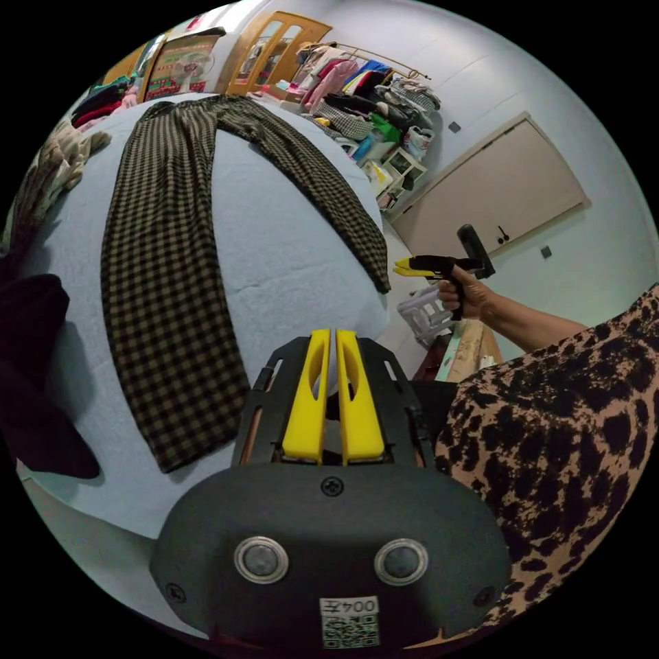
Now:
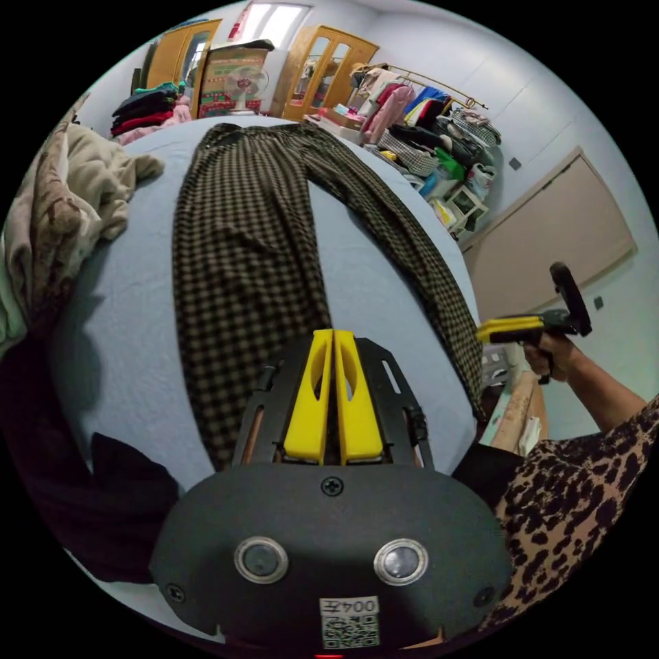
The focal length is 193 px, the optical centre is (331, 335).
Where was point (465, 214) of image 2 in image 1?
[401, 174]
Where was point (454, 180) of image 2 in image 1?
[390, 143]
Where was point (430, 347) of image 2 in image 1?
[313, 225]
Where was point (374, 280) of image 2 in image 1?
[259, 180]
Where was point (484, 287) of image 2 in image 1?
[426, 244]
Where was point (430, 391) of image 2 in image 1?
[313, 256]
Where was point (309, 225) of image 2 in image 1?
[209, 152]
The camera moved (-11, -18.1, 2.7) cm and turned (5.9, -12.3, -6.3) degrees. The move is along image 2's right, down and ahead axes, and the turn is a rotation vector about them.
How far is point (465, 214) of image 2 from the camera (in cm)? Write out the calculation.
In image 1: (401, 174)
Lens distortion: too large to triangulate
Estimated depth ≈ 131.9 cm
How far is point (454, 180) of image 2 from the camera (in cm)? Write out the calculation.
In image 1: (390, 143)
Lens distortion: too large to triangulate
Estimated depth ≈ 114.8 cm
